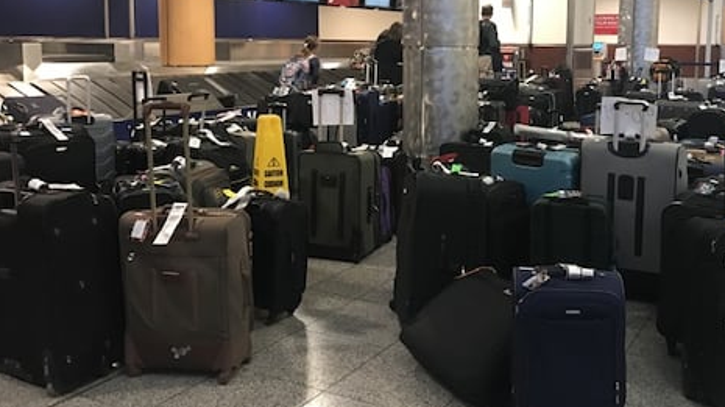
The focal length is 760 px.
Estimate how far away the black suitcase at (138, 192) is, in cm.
362.1
